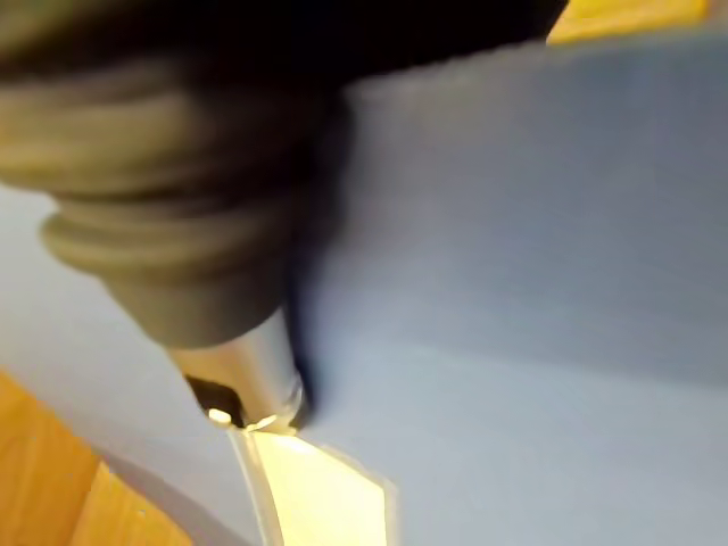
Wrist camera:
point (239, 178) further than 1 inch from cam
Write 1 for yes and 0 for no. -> 1
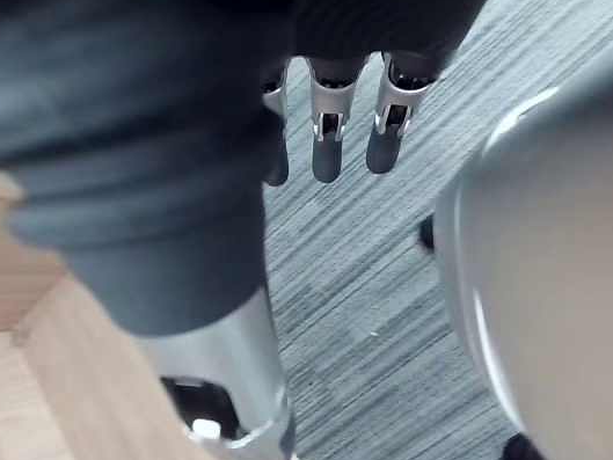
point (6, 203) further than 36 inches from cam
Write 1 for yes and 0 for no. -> 0
